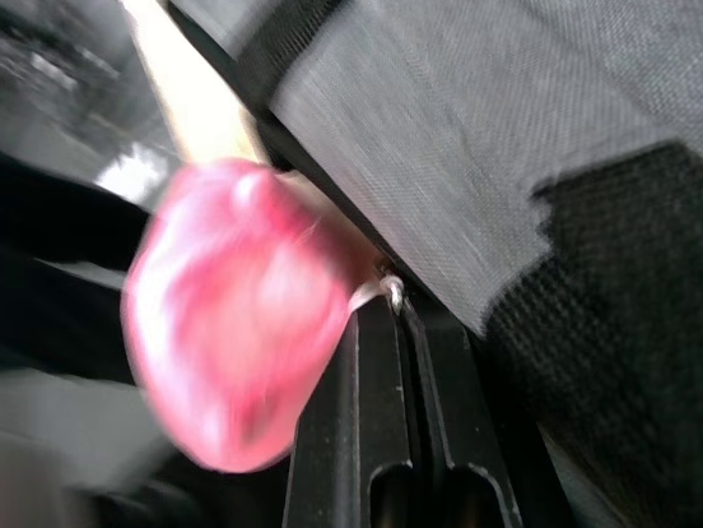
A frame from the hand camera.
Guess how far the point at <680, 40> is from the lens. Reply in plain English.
Seen from the camera, the point at <680, 40> lies at a depth of 6.3 cm.
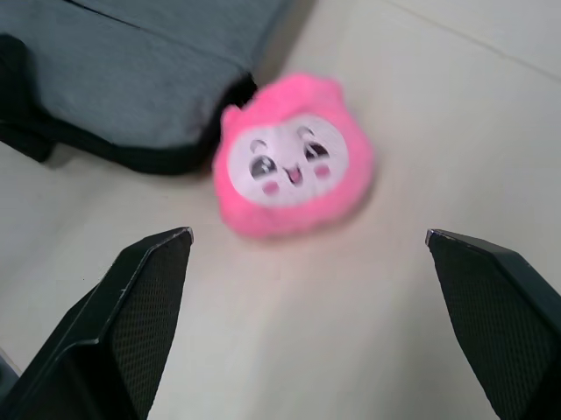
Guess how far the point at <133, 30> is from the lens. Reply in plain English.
Seen from the camera, the point at <133, 30> lies at a depth of 23.0 cm.
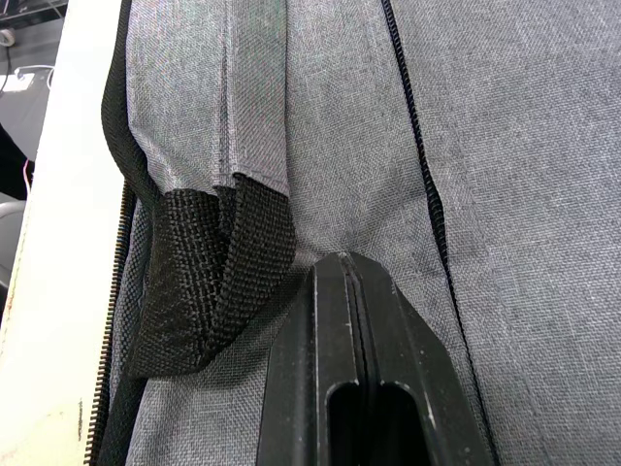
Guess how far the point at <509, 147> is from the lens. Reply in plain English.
Seen from the camera, the point at <509, 147> lies at a depth of 9.4 cm.
